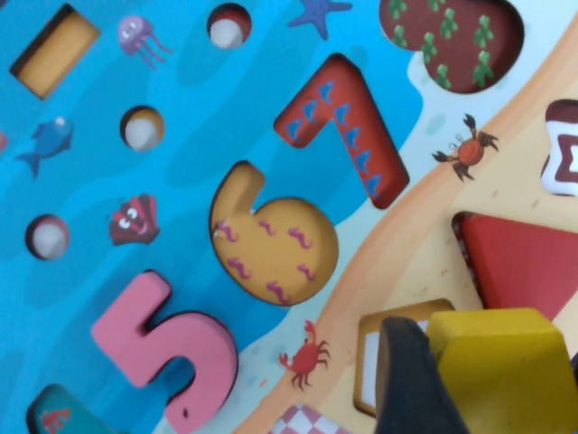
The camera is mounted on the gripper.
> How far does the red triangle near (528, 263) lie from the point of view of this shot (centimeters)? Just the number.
13.4
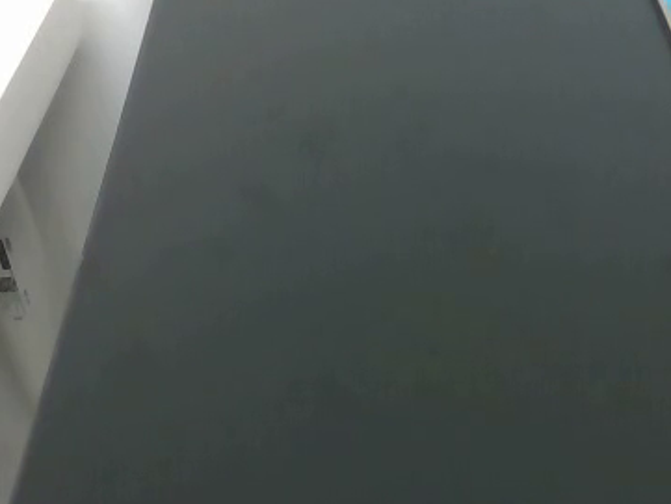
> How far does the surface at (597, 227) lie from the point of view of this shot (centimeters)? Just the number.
39.5
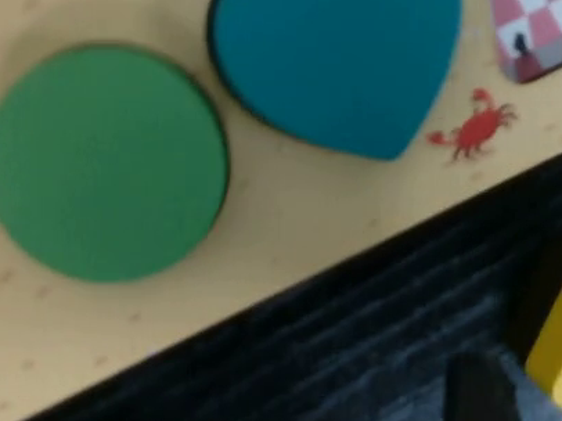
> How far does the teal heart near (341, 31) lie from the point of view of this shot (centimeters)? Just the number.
12.4
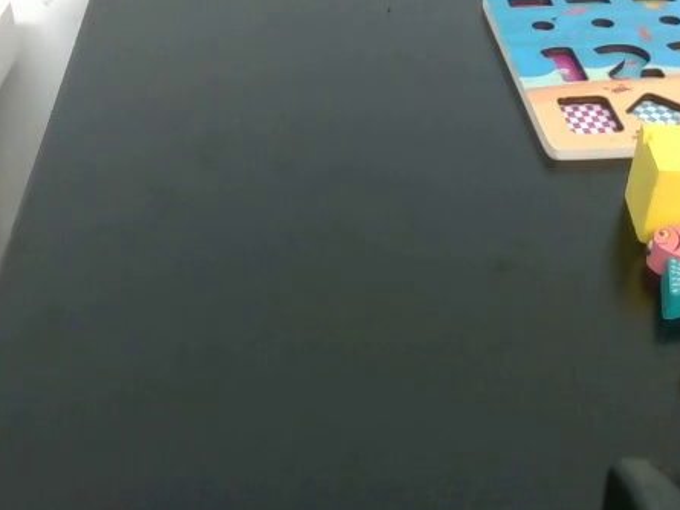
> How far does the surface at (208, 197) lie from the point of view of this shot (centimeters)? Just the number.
42.6
